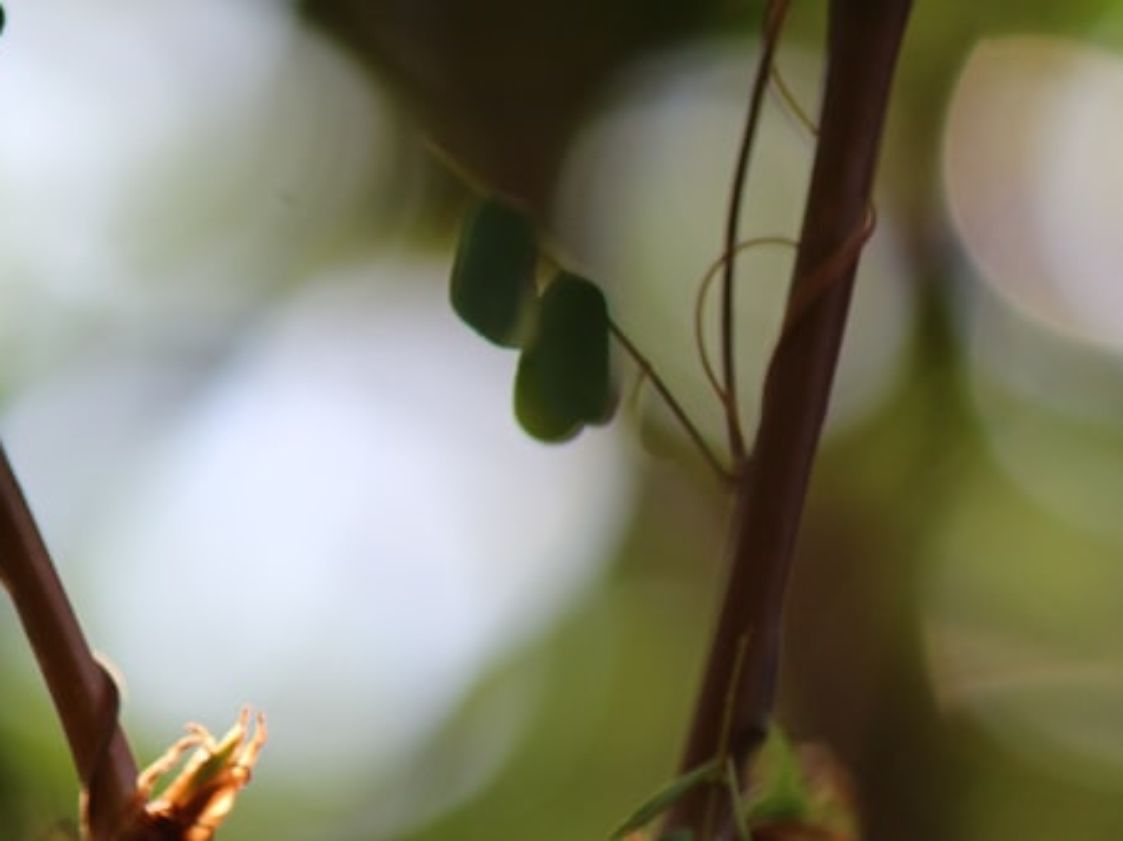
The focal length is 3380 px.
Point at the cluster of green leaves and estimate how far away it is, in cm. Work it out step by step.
Location: (535, 320)
Edges: (473, 204), (592, 424)
Span in pixels = sqrt((592 - 473)**2 + (424 - 204)**2) = 250 px
Real span ~ 2.2 cm
Distance = focal length * real span / span in pixels = 3380 * 2.2 / 250 = 29.7 cm
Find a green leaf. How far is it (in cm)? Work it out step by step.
Location: (567, 362)
Edges: (555, 439), (580, 275)
Span in pixels = sqrt((580 - 555)**2 + (439 - 275)**2) = 166 px
Real span ~ 1.5 cm
Distance = focal length * real span / span in pixels = 3380 * 1.5 / 166 = 30.5 cm
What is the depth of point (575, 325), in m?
0.298
